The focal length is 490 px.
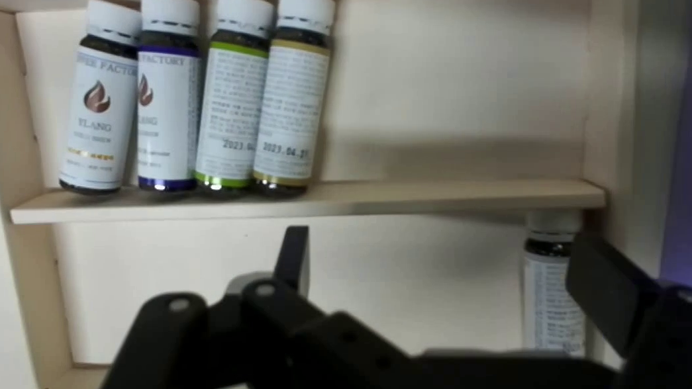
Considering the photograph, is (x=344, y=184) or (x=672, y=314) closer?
(x=672, y=314)

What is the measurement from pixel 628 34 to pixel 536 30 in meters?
0.034

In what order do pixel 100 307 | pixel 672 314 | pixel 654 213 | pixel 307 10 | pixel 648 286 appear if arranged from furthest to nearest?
pixel 100 307 > pixel 654 213 > pixel 307 10 > pixel 648 286 > pixel 672 314

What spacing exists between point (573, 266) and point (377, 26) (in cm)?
12.1

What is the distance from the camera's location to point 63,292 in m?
0.236

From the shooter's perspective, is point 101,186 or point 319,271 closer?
point 101,186

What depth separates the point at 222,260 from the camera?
0.228 metres

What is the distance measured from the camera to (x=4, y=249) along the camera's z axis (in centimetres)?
20.7

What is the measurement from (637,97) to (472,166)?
6.8 cm

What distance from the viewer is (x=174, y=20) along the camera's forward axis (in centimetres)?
19.0

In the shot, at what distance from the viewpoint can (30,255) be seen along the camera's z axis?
0.716 ft

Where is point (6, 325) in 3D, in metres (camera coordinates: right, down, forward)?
(-0.148, 0.057, 0.214)

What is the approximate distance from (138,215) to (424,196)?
118 millimetres

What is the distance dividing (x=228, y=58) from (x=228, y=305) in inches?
4.25

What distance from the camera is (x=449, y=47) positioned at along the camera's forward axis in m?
0.204

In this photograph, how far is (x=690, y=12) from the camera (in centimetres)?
19.5

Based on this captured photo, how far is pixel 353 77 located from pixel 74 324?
0.591ft

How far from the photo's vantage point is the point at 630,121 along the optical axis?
0.614ft

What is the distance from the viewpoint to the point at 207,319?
0.110 metres

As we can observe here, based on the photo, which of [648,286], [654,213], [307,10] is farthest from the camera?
[654,213]

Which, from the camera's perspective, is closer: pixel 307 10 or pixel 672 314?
pixel 672 314

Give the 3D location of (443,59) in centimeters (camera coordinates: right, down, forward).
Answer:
(4.1, -5.7, 20.5)

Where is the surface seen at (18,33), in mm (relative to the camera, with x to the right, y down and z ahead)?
(-142, -70, 212)
